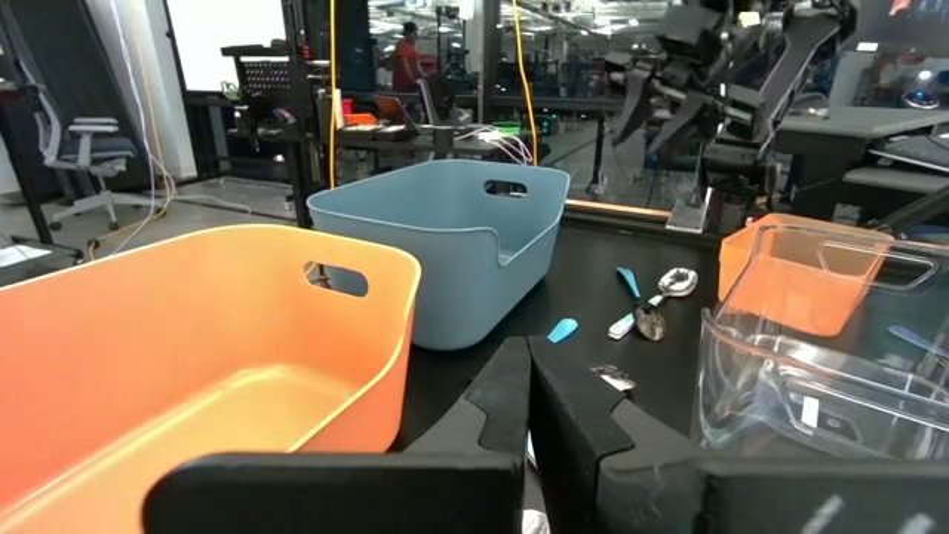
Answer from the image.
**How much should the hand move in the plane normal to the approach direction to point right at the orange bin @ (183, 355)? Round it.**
22cm left, 11cm down

